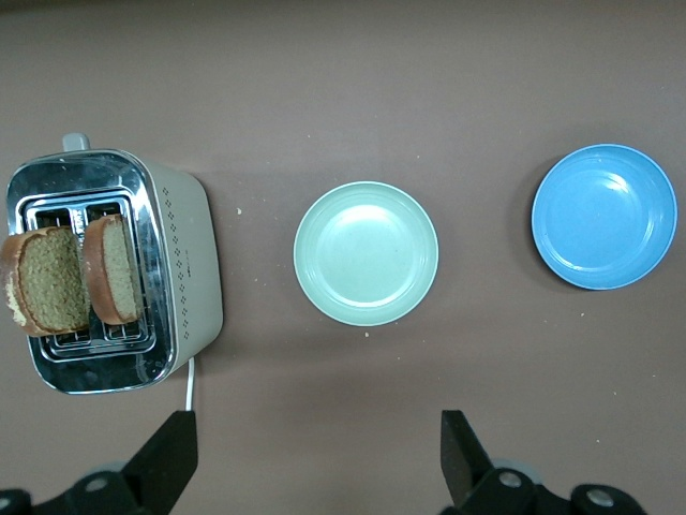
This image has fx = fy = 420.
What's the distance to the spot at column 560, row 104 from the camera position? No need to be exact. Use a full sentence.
Seen from the camera, the spot at column 560, row 104 lies at a depth of 57 cm.
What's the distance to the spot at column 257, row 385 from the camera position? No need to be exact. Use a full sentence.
Seen from the camera, the spot at column 257, row 385 lies at a depth of 61 cm.
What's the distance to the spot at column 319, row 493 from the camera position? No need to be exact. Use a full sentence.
Seen from the camera, the spot at column 319, row 493 lies at a depth of 62 cm.
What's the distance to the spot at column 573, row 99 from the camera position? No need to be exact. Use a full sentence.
Seen from the camera, the spot at column 573, row 99 lies at a depth of 57 cm.
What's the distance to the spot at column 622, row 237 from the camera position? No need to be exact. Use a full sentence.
Seen from the camera, the spot at column 622, row 237 lies at a depth of 57 cm.
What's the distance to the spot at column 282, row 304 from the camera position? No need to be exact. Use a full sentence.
Seen from the camera, the spot at column 282, row 304 lies at a depth of 60 cm.
